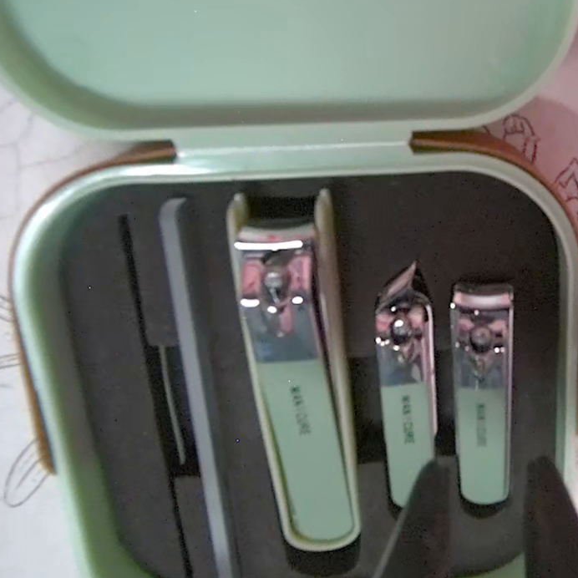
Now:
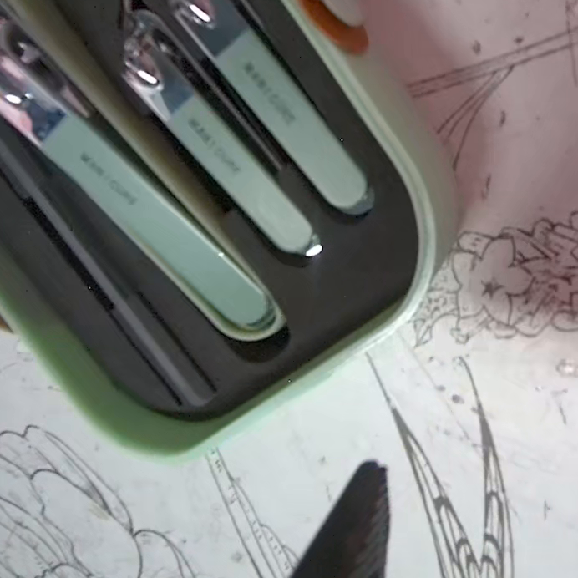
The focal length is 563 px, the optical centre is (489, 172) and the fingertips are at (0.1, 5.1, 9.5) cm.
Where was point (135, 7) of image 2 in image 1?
[415, 284]
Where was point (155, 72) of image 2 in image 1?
[402, 348]
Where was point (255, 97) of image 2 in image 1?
[466, 417]
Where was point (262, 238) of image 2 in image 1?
[387, 491]
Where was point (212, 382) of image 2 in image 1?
[244, 574]
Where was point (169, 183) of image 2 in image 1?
[343, 425]
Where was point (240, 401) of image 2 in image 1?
out of view
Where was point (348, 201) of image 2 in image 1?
[478, 500]
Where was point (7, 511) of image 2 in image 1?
out of view
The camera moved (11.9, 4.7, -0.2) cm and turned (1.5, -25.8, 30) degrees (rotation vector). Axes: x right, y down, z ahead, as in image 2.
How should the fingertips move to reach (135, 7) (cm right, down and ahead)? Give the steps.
Match in image 1: (415, 284)
Lens distortion: small
With the camera's turn undone = (415, 284) rotated by (-1.5, 25.8, -30) degrees = (741, 262)
Shift in x = 741 - 135 = 606 px
Pixels from centre = 741 - 489 = 252 px
Depth = (focal length * move right - pixels from centre * move ahead) / shift = (563 * 11.9 - 252 * (-0.2)) / 606 = (6699.7 - (-50.4)) / 606 = 6750.1 / 606 = 11.1 cm
Right of the camera ~ -7.0 cm
Down from the camera ~ -3.0 cm
Offset = (right, down, depth) - fingertips = (-7.0, -3.0, 11.1) - (0.1, 5.1, 9.5) = (-7.1, -8.1, 1.6) cm
Between the fingers? no
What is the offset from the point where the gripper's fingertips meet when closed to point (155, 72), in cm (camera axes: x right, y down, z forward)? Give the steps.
Match in image 1: (402, 348)
Lens distortion: small
With the camera's turn undone = (402, 348) rotated by (-1.5, 25.8, -30) degrees = (765, 329)
Shift in x = 765 - 155 = 610 px
Pixels from centre = 765 - 489 = 276 px
Depth = (focal length * move right - pixels from centre * move ahead) / shift = (563 * 11.9 - 276 * (-0.2)) / 610 = (6699.7 - (-55.2)) / 610 = 6754.9 / 610 = 11.1 cm
Right of the camera ~ -6.6 cm
Down from the camera ~ -1.8 cm
Offset = (right, down, depth) - fingertips = (-6.6, -1.8, 11.1) - (0.1, 5.1, 9.5) = (-6.7, -6.9, 1.6) cm
Between the fingers? no
